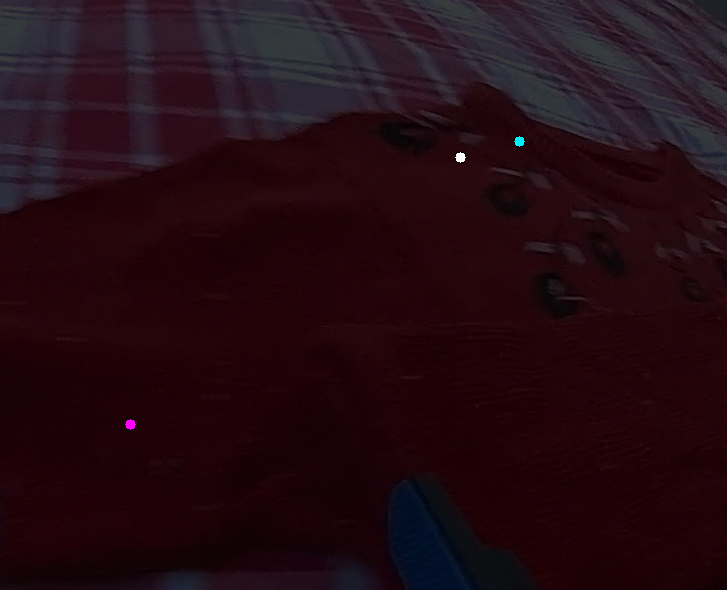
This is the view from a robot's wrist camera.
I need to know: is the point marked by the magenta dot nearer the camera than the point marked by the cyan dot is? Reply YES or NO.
YES.
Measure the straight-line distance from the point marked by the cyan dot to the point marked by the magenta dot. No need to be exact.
24 cm.
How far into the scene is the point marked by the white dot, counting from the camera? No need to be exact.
30 cm.
